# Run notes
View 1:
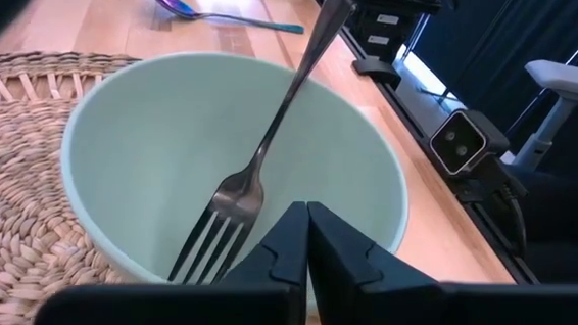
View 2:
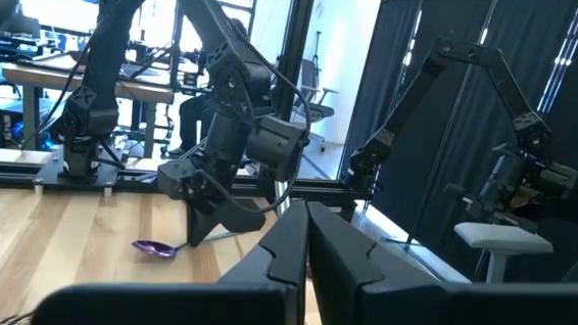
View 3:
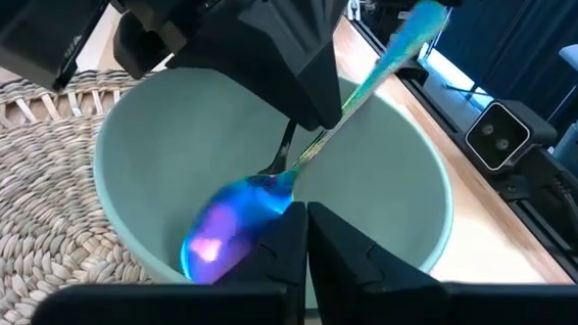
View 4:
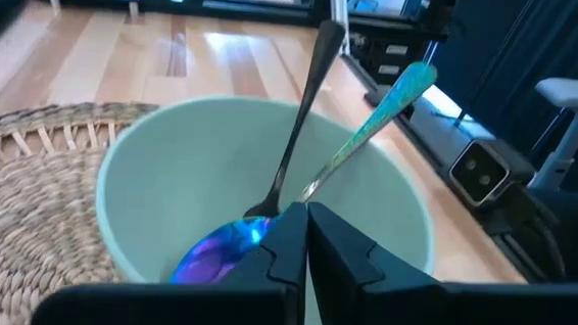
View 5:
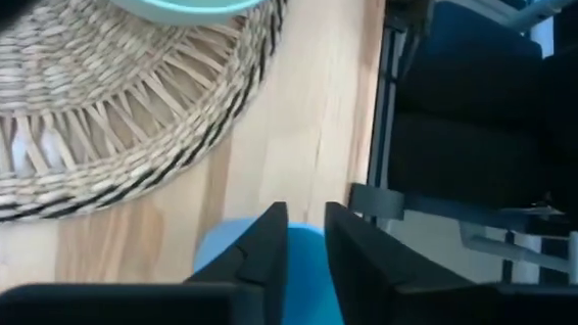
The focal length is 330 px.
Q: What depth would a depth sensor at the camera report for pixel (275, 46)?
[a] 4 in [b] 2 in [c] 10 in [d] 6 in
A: [c] 10 in
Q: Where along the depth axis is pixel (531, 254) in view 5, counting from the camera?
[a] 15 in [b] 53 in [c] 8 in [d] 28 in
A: [d] 28 in
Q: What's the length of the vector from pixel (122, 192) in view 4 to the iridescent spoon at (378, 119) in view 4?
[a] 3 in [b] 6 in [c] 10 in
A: [b] 6 in
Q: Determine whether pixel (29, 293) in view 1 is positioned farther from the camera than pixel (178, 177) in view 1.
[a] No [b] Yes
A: [a] No
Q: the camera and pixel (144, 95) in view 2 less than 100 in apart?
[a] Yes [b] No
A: [a] Yes
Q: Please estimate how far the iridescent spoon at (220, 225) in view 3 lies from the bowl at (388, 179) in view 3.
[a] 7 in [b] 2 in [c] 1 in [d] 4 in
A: [d] 4 in
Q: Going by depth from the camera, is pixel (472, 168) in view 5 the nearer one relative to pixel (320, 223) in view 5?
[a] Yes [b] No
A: [b] No
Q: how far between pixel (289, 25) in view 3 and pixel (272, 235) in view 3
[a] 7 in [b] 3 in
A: [b] 3 in
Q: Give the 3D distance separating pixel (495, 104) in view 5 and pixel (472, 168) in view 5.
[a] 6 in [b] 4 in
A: [a] 6 in
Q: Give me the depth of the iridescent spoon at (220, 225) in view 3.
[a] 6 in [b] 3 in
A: [a] 6 in
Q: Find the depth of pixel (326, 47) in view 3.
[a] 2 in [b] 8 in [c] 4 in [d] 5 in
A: [d] 5 in
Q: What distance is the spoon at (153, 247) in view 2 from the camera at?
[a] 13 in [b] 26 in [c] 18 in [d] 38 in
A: [c] 18 in
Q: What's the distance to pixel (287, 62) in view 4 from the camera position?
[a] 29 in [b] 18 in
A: [b] 18 in
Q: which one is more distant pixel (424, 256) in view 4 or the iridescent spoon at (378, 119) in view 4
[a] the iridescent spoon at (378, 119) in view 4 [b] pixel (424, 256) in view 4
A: [a] the iridescent spoon at (378, 119) in view 4
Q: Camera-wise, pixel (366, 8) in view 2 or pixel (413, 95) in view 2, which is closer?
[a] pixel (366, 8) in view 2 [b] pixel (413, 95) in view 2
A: [b] pixel (413, 95) in view 2
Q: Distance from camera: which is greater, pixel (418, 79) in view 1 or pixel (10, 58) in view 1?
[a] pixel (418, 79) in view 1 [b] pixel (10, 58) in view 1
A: [a] pixel (418, 79) in view 1
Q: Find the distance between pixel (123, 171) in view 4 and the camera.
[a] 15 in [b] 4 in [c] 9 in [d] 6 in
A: [d] 6 in
